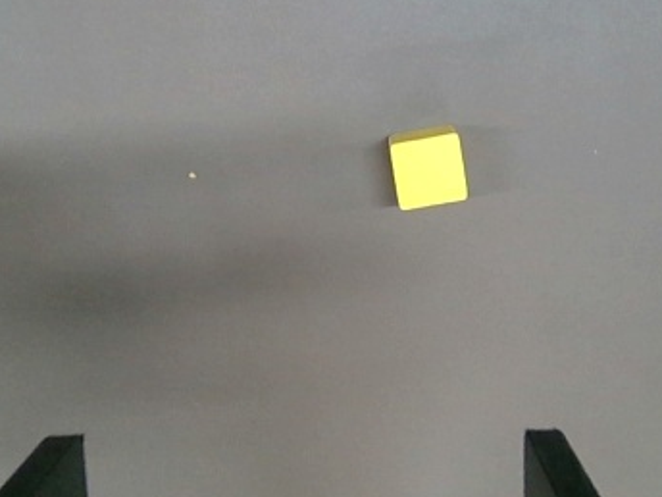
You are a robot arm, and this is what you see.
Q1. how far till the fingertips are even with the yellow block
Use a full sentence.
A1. Depth-wise, along the approach, the yellow block lies in front of the fingers by 37.5 cm.

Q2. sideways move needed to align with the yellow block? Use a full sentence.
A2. For the fingers to line up with the yellow block, the hand should shift 6.8 cm right.

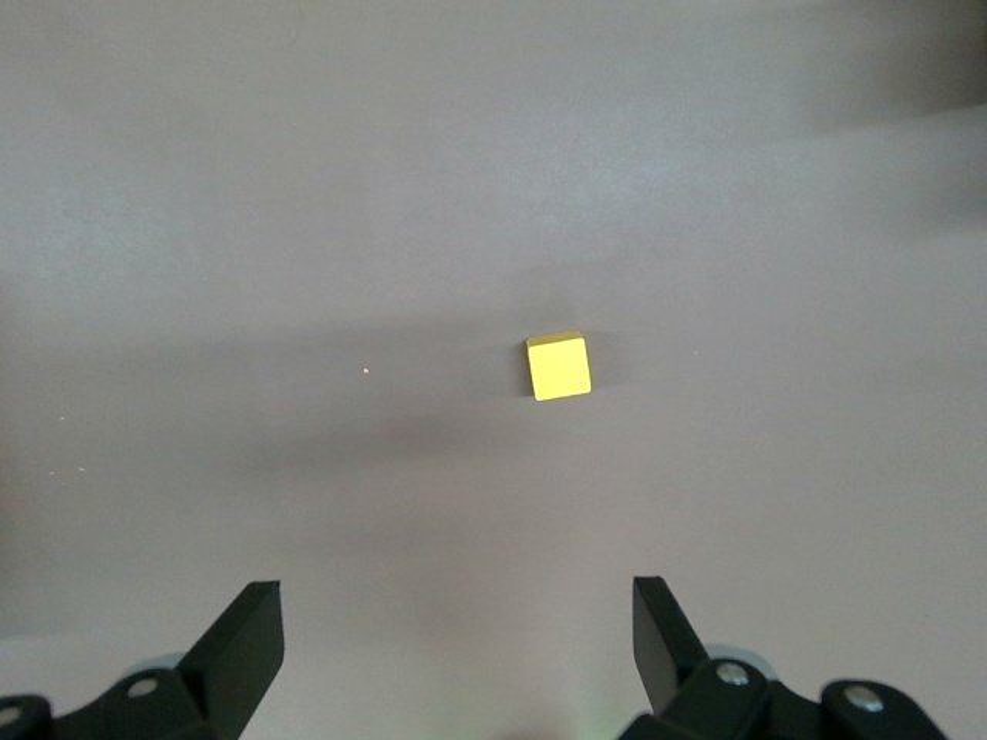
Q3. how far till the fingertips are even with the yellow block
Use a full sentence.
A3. Depth-wise, along the approach, the yellow block lies in front of the fingers by 36.2 cm.

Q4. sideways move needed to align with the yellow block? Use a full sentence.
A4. For the fingers to line up with the yellow block, the hand should shift 6.6 cm right.

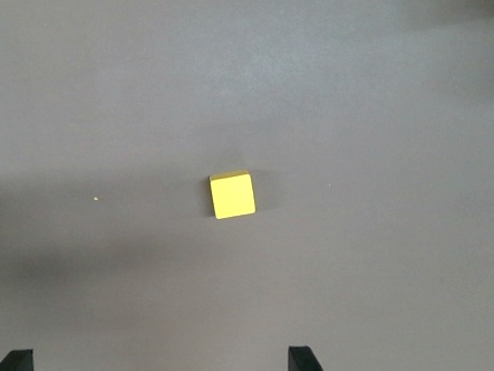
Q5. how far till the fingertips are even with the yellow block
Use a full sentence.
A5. Depth-wise, along the approach, the yellow block lies in front of the fingers by 37.5 cm.

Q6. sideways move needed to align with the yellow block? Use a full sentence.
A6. For the fingers to line up with the yellow block, the hand should shift 6.8 cm right.

